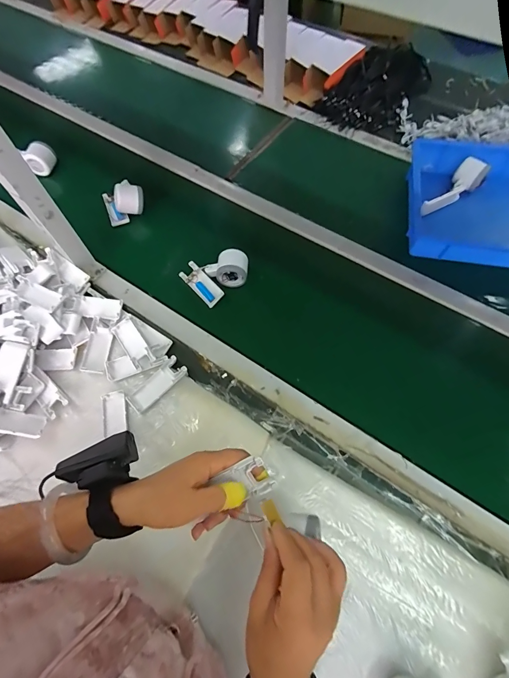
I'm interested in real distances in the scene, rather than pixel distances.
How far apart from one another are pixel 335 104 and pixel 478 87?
1.396ft

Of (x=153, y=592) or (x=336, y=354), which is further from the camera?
(x=336, y=354)

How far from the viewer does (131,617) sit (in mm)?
288

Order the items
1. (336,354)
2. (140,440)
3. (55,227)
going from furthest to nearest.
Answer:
(336,354)
(55,227)
(140,440)

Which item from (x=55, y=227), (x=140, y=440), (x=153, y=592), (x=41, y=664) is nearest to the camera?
(x=41, y=664)

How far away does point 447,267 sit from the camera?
688mm

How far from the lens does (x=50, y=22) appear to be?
3.740ft

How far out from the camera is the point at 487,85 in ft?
3.089

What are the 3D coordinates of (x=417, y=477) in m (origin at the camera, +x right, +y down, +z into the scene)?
(0.248, 0.212, 0.509)

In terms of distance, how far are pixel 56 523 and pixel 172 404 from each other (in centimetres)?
24.8

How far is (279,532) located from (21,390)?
485 mm

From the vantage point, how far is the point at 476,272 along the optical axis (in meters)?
0.686

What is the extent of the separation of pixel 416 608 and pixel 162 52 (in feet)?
4.943

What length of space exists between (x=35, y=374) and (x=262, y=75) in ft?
3.152

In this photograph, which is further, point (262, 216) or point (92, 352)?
point (262, 216)

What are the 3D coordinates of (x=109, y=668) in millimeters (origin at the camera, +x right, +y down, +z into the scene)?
(-104, 237, 240)

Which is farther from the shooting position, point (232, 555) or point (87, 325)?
point (87, 325)

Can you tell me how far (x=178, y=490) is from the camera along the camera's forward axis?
30.4 centimetres

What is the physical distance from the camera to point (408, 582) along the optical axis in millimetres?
442

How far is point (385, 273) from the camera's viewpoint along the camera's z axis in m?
0.707

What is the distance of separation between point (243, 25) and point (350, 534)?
1.436 m

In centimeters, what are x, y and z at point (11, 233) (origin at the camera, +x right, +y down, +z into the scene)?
(-53.9, -23.3, 74.0)

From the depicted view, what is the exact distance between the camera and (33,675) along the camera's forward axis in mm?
207
